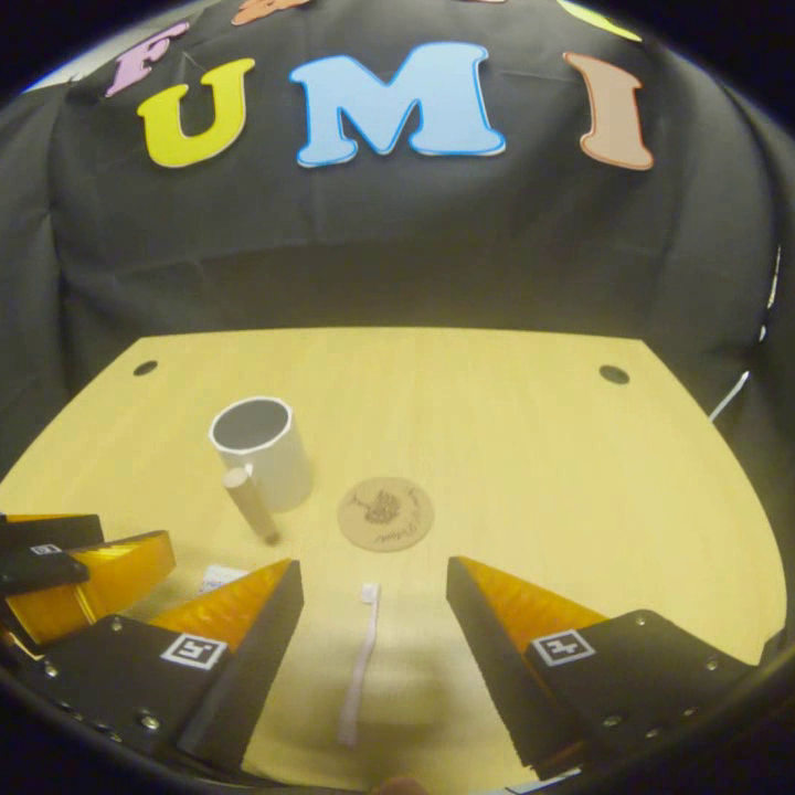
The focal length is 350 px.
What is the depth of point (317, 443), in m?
0.371
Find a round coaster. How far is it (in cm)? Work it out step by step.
Pixel: (387, 506)
Opposite edges: (338, 514), (433, 514)
Size in the image = 433 - 338 = 95 px
Physical size ~ 8.0 cm
Depth = focal length * physical size / size in the image = 350 * 8.0 / 95 = 29.5 cm
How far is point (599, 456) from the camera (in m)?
0.329
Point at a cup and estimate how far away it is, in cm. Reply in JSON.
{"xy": [254, 434], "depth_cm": 30.5}
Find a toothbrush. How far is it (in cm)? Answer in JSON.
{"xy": [372, 586], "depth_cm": 23.0}
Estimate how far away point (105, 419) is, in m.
0.423
